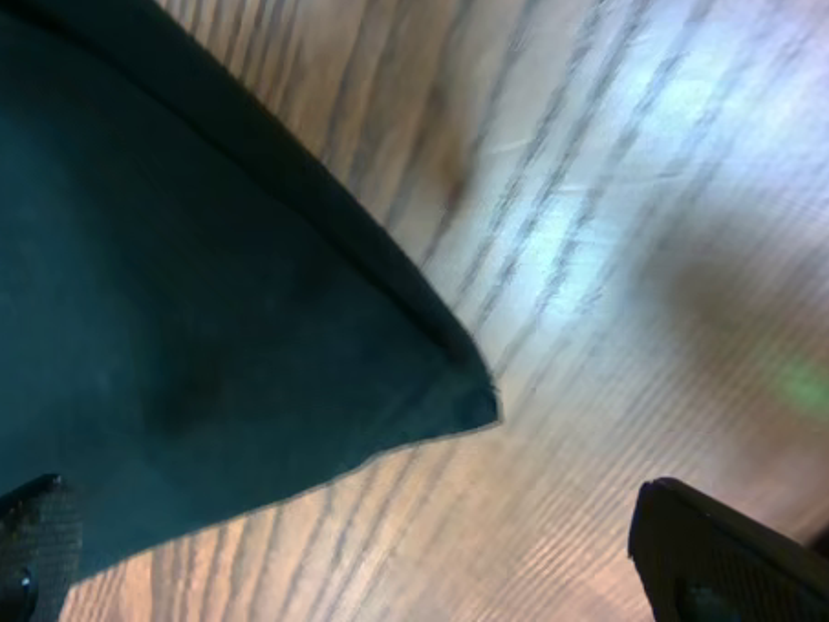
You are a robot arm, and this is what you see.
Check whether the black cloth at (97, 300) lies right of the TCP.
No.
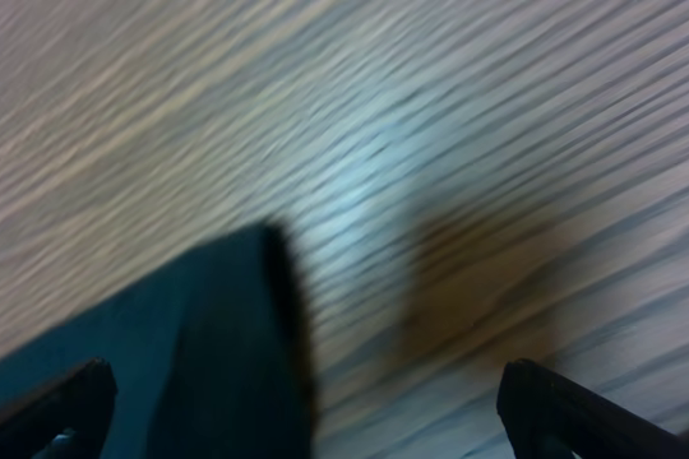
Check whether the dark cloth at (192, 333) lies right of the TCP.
No.
